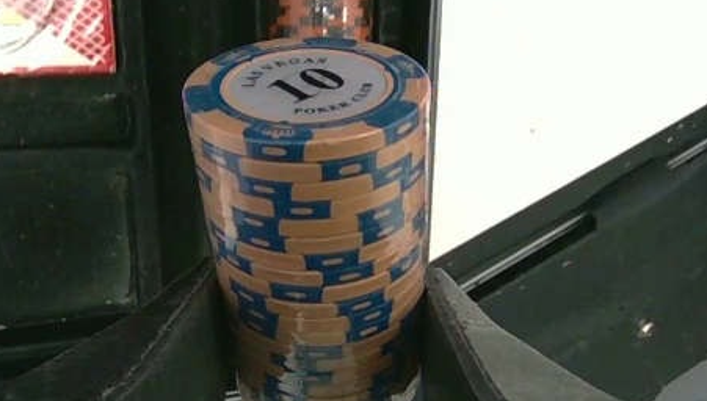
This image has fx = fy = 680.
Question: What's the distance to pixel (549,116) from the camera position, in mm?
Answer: 339 mm

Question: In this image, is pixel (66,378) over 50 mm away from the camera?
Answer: yes

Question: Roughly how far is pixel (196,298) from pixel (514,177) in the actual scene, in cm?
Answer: 25.3 cm

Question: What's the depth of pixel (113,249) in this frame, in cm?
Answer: 27.6 cm

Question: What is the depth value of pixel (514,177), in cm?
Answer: 34.3 cm

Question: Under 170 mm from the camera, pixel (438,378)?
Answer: yes

